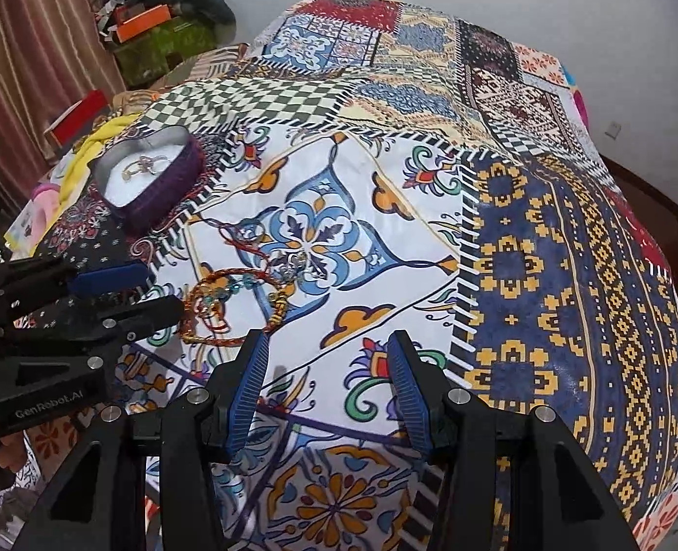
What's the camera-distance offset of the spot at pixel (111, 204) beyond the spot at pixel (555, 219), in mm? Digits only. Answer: 25
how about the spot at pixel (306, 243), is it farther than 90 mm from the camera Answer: Yes
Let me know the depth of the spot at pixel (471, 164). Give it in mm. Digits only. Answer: 205
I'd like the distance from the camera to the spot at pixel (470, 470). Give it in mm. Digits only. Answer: 52
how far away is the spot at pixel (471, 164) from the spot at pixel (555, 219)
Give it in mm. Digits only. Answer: 81
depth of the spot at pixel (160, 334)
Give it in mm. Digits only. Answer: 160
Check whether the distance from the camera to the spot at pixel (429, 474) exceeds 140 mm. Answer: No
